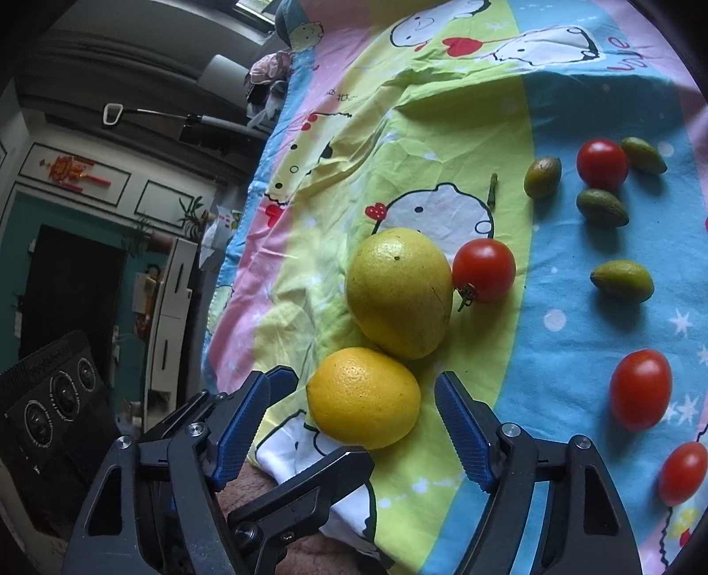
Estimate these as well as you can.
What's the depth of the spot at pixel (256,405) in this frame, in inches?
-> 4in
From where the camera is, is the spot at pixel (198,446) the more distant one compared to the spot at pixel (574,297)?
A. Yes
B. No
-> B
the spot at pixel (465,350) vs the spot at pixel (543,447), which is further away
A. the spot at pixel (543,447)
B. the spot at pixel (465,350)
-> B
